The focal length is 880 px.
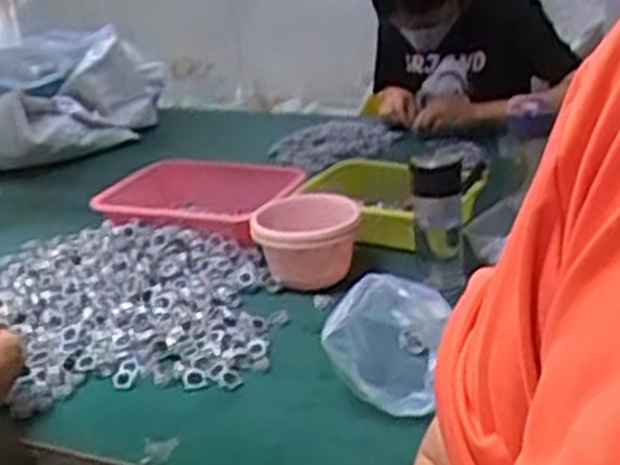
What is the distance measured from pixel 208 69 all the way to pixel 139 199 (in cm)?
70.7

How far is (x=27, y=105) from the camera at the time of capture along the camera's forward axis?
135.0 centimetres

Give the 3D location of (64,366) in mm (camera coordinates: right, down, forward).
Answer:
(-277, 152, 988)

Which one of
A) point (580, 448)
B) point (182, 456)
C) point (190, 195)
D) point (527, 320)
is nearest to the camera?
point (580, 448)

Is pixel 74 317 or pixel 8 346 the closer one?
pixel 8 346

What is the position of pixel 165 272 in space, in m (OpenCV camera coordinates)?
(-0.183, 0.050, 1.116)

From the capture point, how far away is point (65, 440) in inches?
34.98

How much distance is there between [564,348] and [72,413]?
78.9 centimetres

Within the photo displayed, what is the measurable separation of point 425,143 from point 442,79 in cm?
12.8

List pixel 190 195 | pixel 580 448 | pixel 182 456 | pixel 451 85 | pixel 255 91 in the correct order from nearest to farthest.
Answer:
pixel 580 448
pixel 182 456
pixel 190 195
pixel 451 85
pixel 255 91

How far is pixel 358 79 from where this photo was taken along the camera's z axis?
2.274 m

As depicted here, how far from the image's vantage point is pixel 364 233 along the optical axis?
1102 millimetres

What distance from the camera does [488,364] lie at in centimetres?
29.4

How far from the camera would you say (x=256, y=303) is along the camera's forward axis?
3.511 feet

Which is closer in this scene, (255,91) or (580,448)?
(580,448)

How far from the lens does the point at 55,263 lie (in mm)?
1155

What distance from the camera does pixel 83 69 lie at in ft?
4.289

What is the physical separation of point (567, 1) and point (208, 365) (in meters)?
1.105

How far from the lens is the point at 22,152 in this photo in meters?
1.436

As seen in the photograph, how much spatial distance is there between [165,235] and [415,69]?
0.553 metres

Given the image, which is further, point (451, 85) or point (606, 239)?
point (451, 85)

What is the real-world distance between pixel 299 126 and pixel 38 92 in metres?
0.414

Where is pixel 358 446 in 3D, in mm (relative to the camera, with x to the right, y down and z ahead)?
(47, 207, 850)
